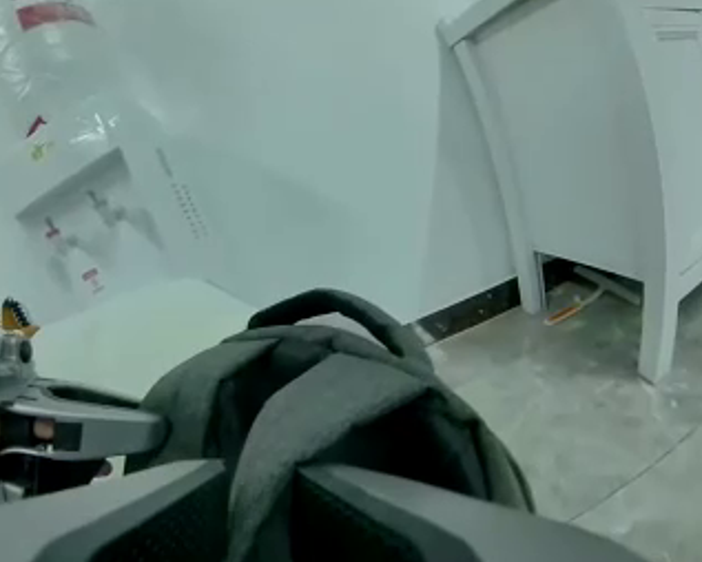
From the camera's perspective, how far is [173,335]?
0.377 metres

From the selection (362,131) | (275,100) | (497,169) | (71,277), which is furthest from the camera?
(497,169)

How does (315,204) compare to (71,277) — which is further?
(315,204)

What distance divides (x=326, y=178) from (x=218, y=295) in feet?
1.702

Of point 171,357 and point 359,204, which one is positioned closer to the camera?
point 171,357

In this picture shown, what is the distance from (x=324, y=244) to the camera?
0.881 metres

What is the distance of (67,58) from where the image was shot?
41.4cm

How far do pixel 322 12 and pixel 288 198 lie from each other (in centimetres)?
49.0

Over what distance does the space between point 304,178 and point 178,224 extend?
405mm

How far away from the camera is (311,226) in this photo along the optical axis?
860 millimetres

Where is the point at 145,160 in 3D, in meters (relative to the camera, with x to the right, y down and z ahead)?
(-0.323, -0.204, 0.454)

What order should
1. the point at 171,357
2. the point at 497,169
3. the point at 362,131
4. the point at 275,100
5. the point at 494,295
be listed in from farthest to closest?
the point at 494,295, the point at 497,169, the point at 362,131, the point at 275,100, the point at 171,357

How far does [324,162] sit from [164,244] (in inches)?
18.60

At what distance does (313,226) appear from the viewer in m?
0.862

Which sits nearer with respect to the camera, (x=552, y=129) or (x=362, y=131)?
(x=552, y=129)

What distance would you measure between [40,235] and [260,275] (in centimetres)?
53.7

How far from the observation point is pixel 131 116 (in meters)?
0.445

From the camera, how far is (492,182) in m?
0.945

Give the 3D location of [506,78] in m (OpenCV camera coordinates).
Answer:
(0.383, -0.468, 0.725)

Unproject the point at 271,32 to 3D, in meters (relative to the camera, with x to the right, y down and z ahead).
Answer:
(-0.164, -0.622, 0.707)

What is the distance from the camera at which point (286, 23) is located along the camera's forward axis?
0.709 metres

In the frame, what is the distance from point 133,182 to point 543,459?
89.5 cm

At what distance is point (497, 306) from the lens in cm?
107.6
